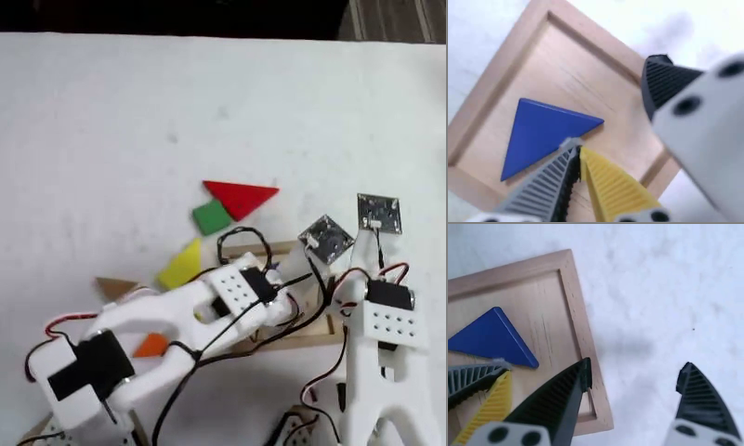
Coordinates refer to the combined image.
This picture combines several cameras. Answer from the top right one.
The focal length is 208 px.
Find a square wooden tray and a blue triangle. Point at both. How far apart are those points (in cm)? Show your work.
Square wooden tray: at (503, 65), depth ≈ 11.8 cm
Blue triangle: at (543, 131), depth ≈ 11.7 cm
Offset in the image plane ≈ 4.4 cm
Depth offset = 11.8 − 11.7 = 0.1 cm
Straight-line distance = √(offset in the image plane² + depth offset²) = √(4.4² + 0.1²) = 4.4 cm
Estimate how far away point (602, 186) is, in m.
0.091
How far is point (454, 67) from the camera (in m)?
0.124
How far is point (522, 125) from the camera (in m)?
0.116
